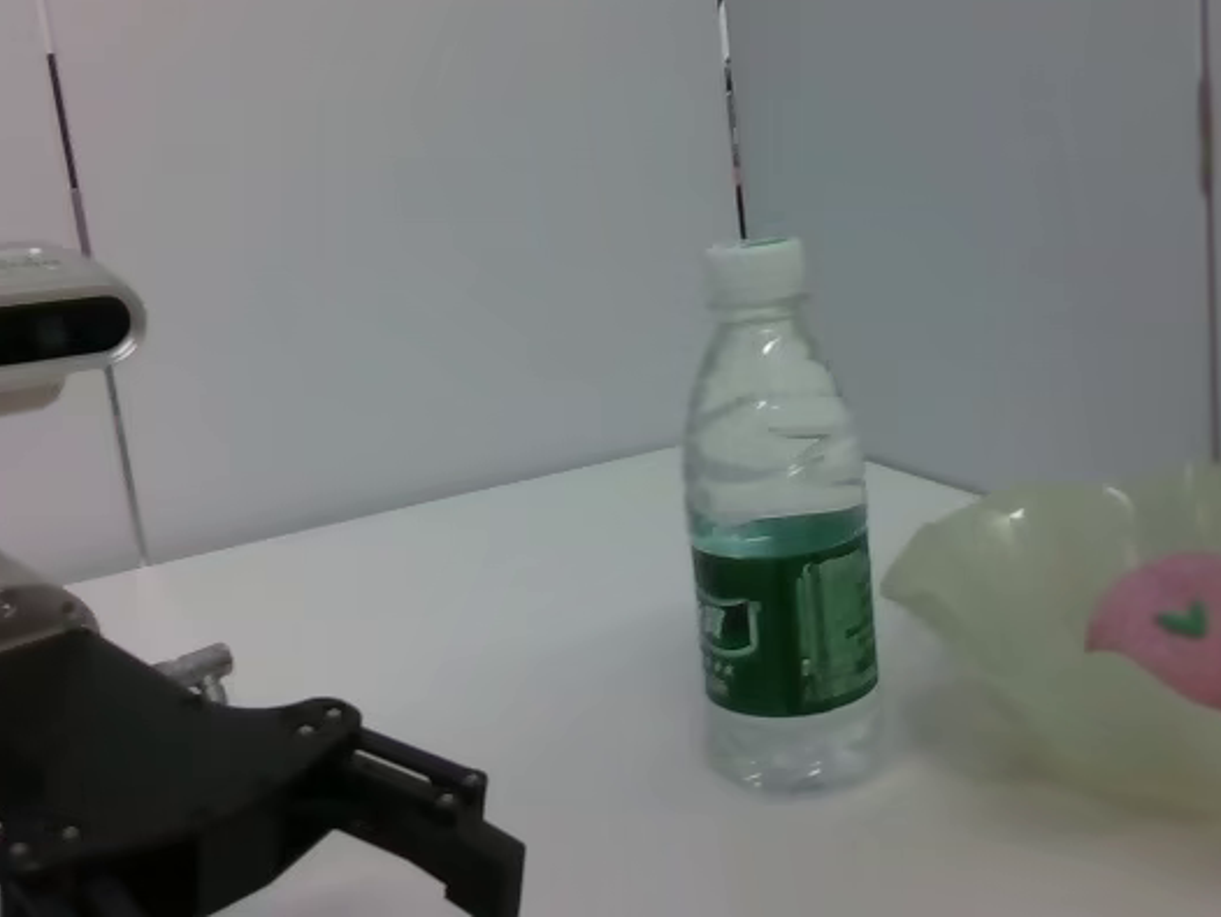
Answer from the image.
Question: How broad is the bottle @ (776,486)? Tell me briefly.
Answer: Around 5.5cm across.

Question: What is the real-world size of the bottle @ (776,486) at its longest? Tell me briefly.
Answer: Probably 17.7cm.

